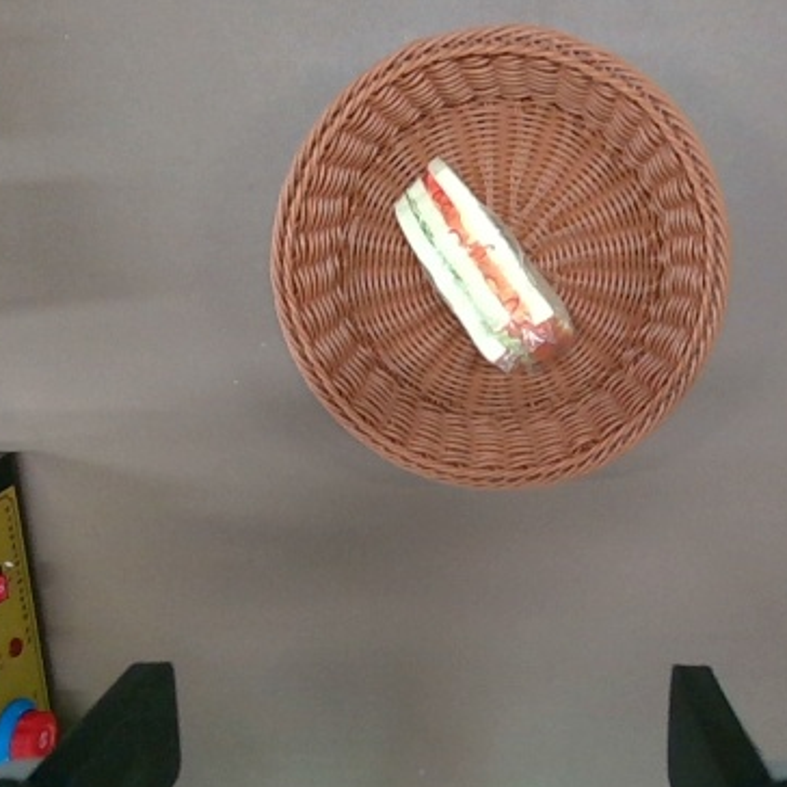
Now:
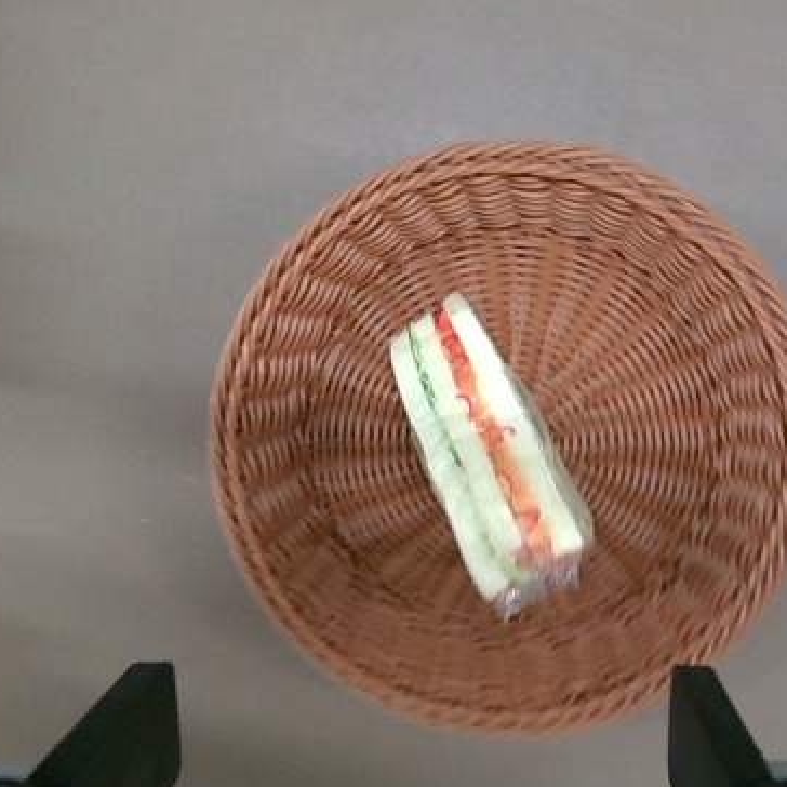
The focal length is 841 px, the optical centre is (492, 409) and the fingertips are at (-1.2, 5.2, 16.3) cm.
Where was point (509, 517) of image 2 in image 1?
[499, 305]
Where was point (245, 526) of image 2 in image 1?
[314, 362]
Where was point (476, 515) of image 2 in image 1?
[476, 309]
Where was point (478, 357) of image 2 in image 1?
[460, 201]
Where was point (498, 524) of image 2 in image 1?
[491, 311]
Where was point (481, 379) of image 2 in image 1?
[464, 216]
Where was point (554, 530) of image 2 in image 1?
[531, 307]
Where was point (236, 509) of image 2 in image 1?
[305, 350]
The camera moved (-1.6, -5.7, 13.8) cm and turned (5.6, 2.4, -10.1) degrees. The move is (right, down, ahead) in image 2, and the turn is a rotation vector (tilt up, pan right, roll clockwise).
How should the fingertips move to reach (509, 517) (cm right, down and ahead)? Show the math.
Same point in image 1: (499, 305)
Lens distortion: small
Corrected for the turn = (499, 305) rotated by (-5.6, -2.4, 10.1) degrees = (475, 387)
Shift in y = 387 − 517 = -130 px
Pixels from centre = 387 − 409 = -22 px
Depth = (focal length × move down − pixels from centre × move ahead) ÷ shift = (841 × (-5.7) − (-22) × 13.8) ÷ (-130) = (-4793.7 − (-303.6)) ÷ (-130) = -4490.1 ÷ (-130) = 34.5 cm
Right of the camera = (x − centre x) × depth ÷ focal length = (509 − 492) × 34.5 ÷ 841 = 0.7 cm
Down from the camera = (y − centre y) × depth ÷ focal length = (517 − 409) × 34.5 ÷ 841 = 4.4 cm
Offset = (right, down, depth) − fingertips = (0.7, 4.4, 34.5) − (-1.2, 5.2, 16.3) = (1.9, -0.8, 18.2) cm
Would closing now pinch that exact spot? no
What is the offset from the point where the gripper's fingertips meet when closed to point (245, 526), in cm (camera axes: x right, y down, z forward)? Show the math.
Same point in image 1: (314, 362)
Lens distortion: small
Corrected for the turn = (314, 362) rotated by (-5.6, -2.4, 10.1) degrees = (281, 410)
Shift in y = 410 − 526 = -116 px
Pixels from centre = 410 − 409 = 1 px
Depth = (focal length × move down − pixels from centre × move ahead) ÷ shift = (841 × (-5.7) − 1 × 13.8) ÷ (-116) = (-4793.7 − 13.8) ÷ (-116) = -4807.5 ÷ (-116) = 41.4 cm
Right of the camera = (x − centre x) × depth ÷ focal length = (245 − 492) × 41.4 ÷ 841 = -12.2 cm
Down from the camera = (y − centre y) × depth ÷ focal length = (526 − 409) × 41.4 ÷ 841 = 5.8 cm
Offset = (right, down, depth) − fingertips = (-12.2, 5.8, 41.4) − (-1.2, 5.2, 16.3) = (-11.0, 0.6, 25.1) cm
Would closing now pinch that exact spot? no
